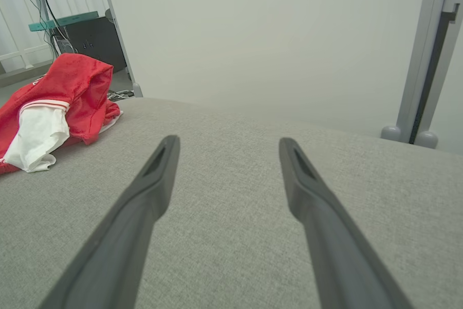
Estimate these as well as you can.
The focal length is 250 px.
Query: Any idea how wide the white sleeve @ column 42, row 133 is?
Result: Approx. 64 mm
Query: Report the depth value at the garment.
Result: Approx. 366 mm
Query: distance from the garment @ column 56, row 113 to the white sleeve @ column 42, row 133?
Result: Approx. 35 mm
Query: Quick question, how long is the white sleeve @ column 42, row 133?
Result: Approx. 97 mm
